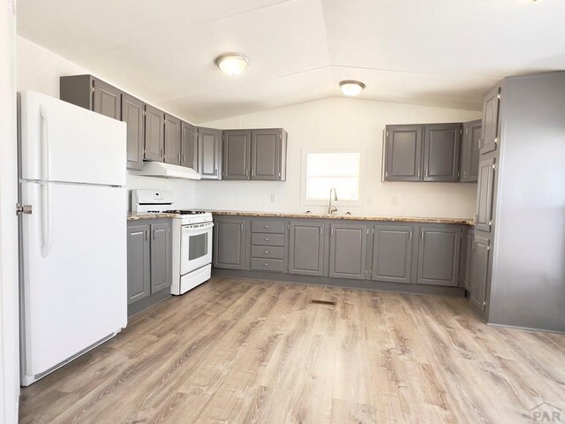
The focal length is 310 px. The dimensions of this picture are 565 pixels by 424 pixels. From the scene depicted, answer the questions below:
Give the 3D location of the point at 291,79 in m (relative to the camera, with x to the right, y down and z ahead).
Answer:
(0.11, -1.61, 3.83)

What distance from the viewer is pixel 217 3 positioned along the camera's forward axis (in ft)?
7.54

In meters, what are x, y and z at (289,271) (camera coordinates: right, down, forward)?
(0.09, 0.83, 4.39)

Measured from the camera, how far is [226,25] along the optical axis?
2.56 meters

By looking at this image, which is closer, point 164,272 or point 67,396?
point 67,396

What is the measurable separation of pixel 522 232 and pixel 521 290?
21.4 inches

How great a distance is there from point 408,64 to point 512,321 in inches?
107

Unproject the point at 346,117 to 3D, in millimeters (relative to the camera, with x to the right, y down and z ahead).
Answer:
(952, -1411, 4676)

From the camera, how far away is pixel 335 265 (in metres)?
4.23

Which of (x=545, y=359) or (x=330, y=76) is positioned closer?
(x=545, y=359)

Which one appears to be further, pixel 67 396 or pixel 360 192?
pixel 360 192

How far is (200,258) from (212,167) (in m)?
1.38

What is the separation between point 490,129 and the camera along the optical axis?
10.4 ft

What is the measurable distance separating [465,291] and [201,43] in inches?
161

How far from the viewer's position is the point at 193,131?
14.6 feet

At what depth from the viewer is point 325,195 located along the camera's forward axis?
4.81 m

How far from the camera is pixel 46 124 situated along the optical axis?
181 centimetres

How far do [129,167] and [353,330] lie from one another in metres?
2.69

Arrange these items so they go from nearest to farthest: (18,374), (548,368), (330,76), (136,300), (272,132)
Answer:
(18,374) → (548,368) → (136,300) → (330,76) → (272,132)

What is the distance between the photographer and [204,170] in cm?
459

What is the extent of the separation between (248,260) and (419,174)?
2.60m

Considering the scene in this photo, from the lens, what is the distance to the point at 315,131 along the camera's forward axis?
4.78 m

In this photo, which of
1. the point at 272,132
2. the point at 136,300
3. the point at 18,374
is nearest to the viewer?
the point at 18,374
